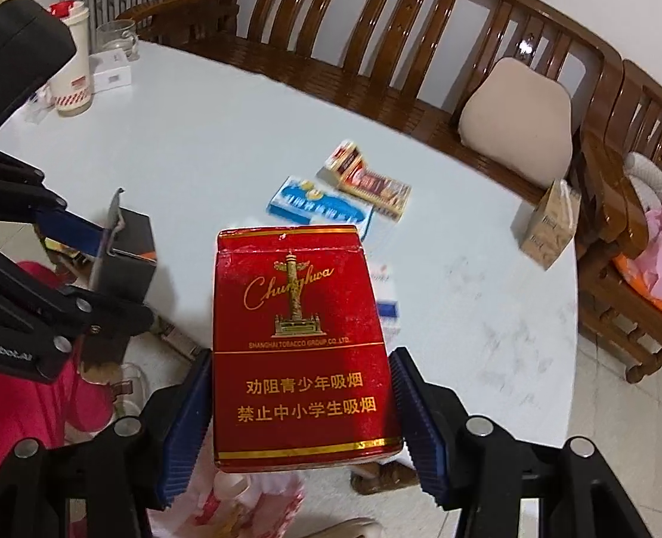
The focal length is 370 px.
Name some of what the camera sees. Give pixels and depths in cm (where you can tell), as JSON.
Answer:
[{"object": "glass jar", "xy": [118, 39]}, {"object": "cup", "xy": [71, 62]}, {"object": "red cigarette pack", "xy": [303, 355], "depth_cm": 10.9}, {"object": "cushion", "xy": [515, 122], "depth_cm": 102.2}, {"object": "wooden bench", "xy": [396, 39], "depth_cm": 117.1}, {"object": "plastic bag", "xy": [241, 516], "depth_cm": 58.5}]

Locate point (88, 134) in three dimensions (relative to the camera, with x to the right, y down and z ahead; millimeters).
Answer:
(-369, -208, 447)

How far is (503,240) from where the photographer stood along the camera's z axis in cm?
48.8

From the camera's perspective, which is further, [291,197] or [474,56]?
[474,56]

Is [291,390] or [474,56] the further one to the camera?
[474,56]

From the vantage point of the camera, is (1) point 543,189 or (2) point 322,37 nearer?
(1) point 543,189

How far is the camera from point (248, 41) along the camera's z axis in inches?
54.25

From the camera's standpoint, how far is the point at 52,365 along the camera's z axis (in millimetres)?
95

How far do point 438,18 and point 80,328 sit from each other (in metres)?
1.455

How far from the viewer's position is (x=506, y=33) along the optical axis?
105.2cm

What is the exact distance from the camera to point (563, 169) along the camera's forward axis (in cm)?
101.3

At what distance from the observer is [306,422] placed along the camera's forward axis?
96 mm

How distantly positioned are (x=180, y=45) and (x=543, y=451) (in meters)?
1.693

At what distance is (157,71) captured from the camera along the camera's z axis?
59.8 centimetres

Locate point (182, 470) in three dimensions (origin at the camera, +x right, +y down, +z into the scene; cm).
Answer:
(-3.5, 4.9, 7.3)

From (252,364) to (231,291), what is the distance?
0.089 ft

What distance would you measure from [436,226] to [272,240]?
37.6 centimetres

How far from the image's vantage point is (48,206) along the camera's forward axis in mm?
150
